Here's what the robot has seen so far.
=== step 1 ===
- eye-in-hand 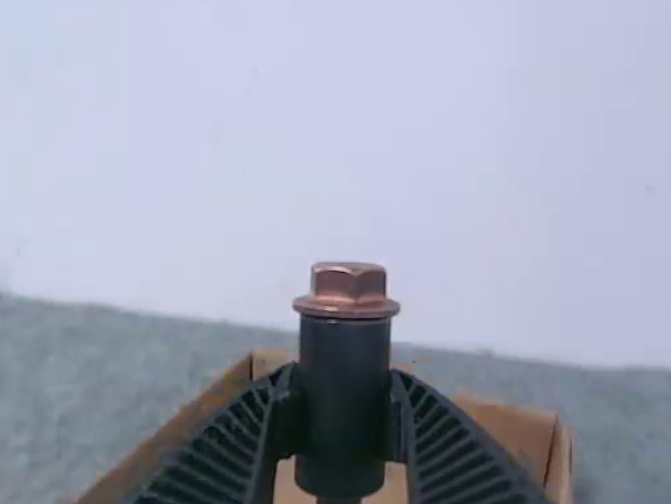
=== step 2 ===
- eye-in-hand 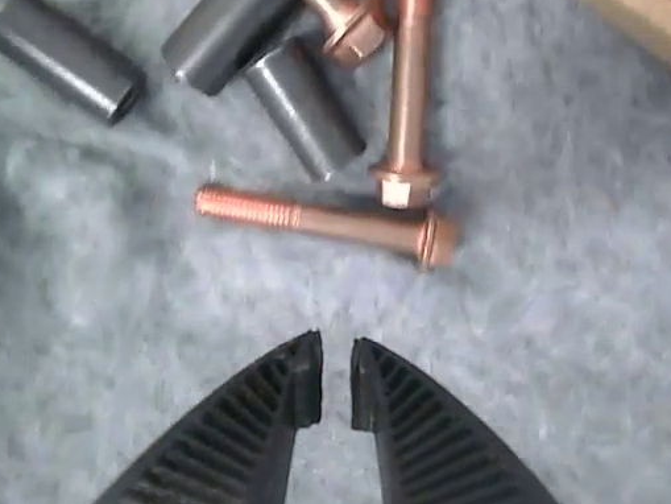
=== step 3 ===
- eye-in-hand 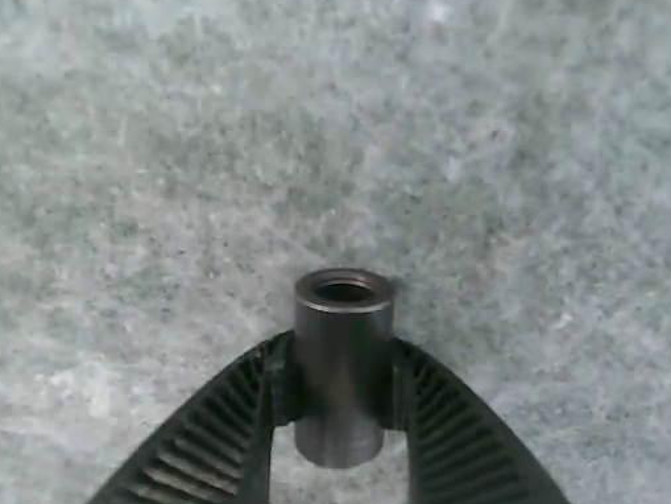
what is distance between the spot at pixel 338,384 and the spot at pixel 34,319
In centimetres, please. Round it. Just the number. 7
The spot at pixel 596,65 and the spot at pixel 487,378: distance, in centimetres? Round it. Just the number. 7
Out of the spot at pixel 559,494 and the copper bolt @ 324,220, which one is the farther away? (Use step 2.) spot at pixel 559,494
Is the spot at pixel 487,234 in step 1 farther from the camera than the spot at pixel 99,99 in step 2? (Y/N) Y
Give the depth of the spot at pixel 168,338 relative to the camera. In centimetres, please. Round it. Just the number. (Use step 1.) 41
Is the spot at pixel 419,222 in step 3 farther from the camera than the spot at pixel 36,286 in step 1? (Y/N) N
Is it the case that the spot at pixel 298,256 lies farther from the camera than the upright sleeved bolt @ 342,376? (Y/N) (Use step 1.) Y
